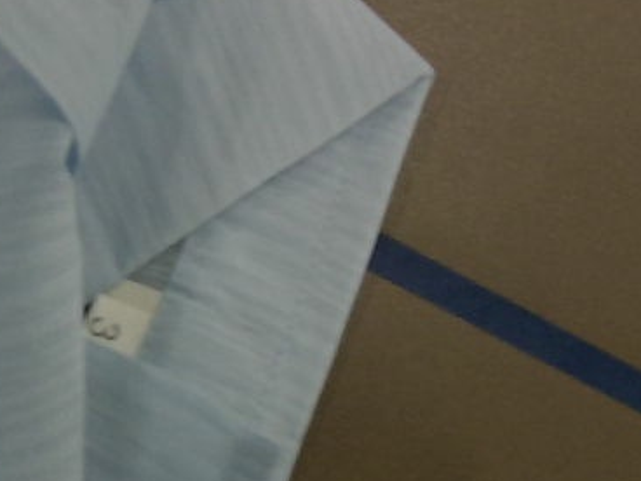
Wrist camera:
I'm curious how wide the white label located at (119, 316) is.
The white label located at (119, 316): about 1.2cm.

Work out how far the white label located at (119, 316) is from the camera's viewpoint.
16.2cm, roughly.

